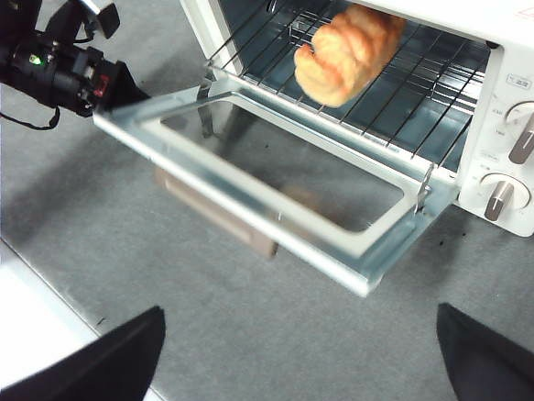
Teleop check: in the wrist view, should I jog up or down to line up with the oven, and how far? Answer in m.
0.014 m up.
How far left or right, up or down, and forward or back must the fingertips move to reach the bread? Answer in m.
0.043 m to the right, 0.081 m up, 0.251 m forward.
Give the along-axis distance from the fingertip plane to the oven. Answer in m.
0.326 m.
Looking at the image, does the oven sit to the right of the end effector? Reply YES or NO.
YES.
